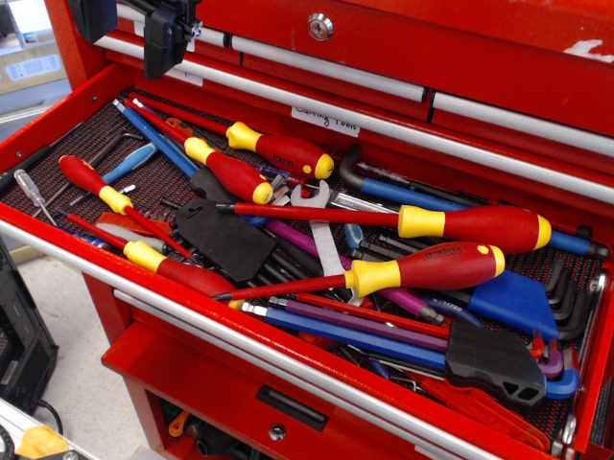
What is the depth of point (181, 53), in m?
0.37
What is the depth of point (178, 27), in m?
0.34
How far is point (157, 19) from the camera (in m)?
0.33
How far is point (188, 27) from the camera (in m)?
0.33
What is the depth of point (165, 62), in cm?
35.3
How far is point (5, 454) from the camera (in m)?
0.26
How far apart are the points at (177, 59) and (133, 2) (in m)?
0.05
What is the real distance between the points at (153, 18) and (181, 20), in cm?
1.6
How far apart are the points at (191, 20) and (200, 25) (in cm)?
0.8
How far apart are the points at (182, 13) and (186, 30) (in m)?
0.01
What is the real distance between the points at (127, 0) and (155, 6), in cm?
2.1
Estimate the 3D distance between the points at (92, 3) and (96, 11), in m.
0.008
